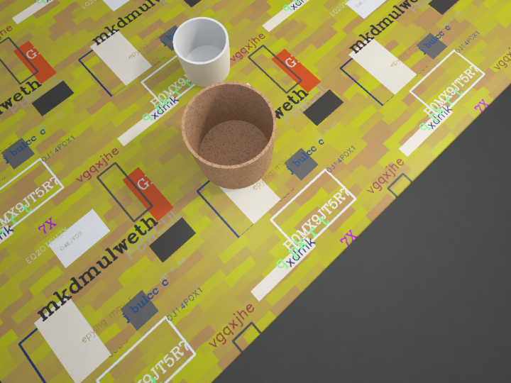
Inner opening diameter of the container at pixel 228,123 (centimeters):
9.1
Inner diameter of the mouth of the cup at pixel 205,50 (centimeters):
6.3
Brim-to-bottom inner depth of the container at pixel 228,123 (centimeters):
8.1
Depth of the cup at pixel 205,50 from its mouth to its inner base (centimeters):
4.4
